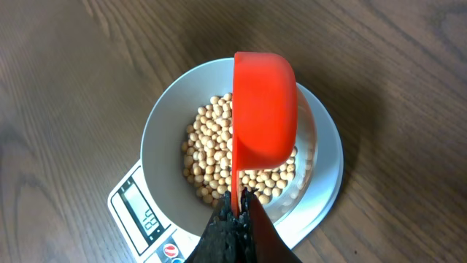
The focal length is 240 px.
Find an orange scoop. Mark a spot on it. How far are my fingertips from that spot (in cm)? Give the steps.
Where the fingertips would meet: pixel (230, 217), depth ≈ 9.5 cm
Orange scoop: pixel (265, 85), depth ≈ 9.8 cm
Forward = object depth - fingertip depth = 9.8 - 9.5 = 0.3 cm
Right of the fingertips ≈ 1.4 cm
Down from the fingertips ≈ -5.4 cm
Straight-line distance = √(forward² + right² + down²) = √(0.3² + 1.4² + (-5.4)²) = 5.6 cm
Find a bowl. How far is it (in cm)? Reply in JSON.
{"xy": [205, 82], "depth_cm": 18.3}
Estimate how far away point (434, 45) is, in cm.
20.7
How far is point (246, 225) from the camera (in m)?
0.07
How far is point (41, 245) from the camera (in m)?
0.28
